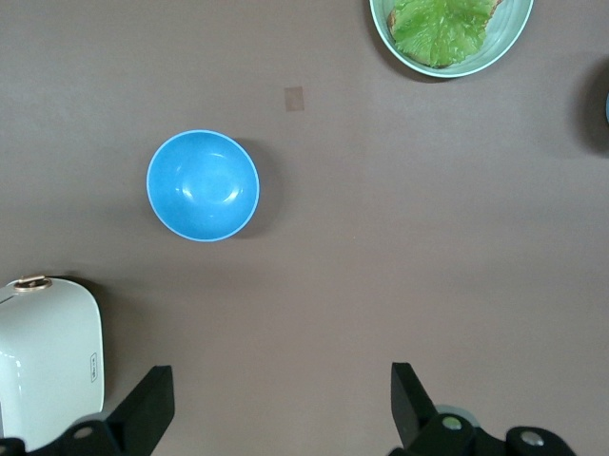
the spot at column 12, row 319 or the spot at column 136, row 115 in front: spot at column 12, row 319
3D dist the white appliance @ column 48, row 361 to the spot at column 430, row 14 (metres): 0.60
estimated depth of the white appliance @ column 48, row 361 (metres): 0.42
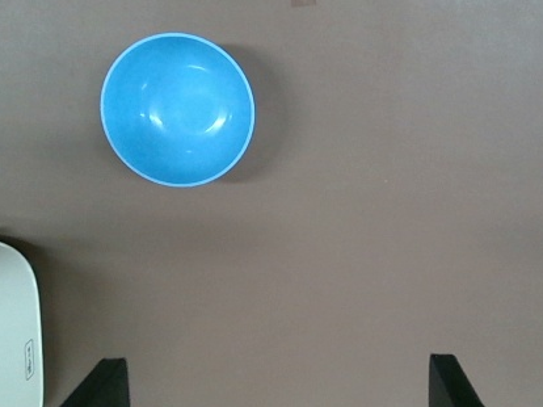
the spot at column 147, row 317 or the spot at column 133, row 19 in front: spot at column 133, row 19
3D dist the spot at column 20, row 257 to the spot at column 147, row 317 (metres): 0.14
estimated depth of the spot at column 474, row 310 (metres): 0.54
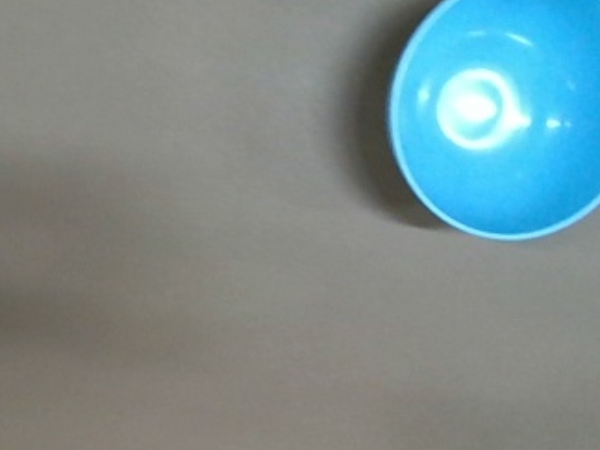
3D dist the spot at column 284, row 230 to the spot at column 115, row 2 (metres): 0.16
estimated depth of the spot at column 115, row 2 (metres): 0.39
